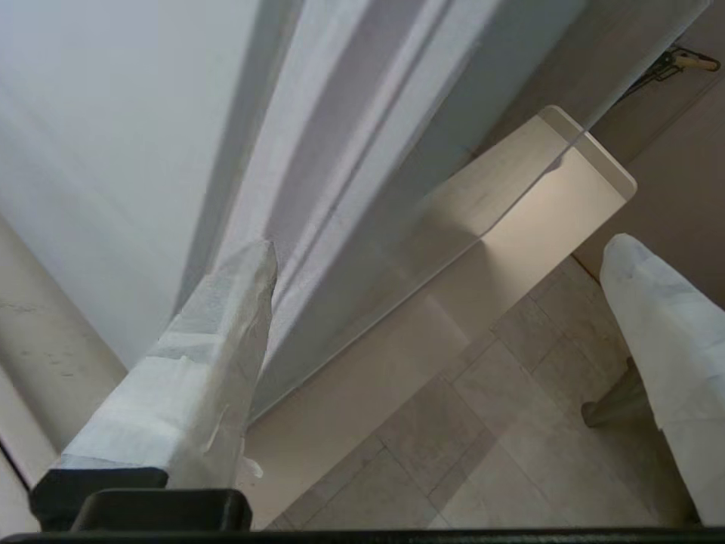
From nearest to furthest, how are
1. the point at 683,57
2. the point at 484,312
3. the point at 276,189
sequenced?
the point at 276,189 < the point at 484,312 < the point at 683,57

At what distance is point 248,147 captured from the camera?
14.3 cm

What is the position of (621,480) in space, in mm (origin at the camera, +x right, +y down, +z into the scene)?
(890, 719, 1617)

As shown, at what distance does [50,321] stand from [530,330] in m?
1.682

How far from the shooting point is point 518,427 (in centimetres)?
154.4

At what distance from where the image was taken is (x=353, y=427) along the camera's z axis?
1.251 ft

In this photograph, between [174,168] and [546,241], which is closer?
[174,168]

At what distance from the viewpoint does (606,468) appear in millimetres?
1617

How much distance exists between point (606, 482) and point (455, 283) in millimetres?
1463

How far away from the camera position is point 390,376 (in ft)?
1.379

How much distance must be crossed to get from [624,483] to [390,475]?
90.0cm

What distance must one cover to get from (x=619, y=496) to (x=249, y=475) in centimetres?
167.7

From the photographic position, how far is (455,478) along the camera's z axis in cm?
136.7

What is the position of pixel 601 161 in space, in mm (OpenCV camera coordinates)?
(406, -188, 809)

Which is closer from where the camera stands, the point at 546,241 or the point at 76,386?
the point at 76,386

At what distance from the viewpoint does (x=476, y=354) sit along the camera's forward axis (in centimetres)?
161.1

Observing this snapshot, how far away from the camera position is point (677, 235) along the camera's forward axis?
5.702 ft

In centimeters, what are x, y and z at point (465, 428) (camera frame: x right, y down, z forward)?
(31.3, 47.1, 146.4)

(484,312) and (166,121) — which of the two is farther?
(484,312)

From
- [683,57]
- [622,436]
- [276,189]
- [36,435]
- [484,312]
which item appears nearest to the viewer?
[276,189]

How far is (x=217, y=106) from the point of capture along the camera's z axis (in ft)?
0.460

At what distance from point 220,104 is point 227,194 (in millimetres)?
30

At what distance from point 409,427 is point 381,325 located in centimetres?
102.7
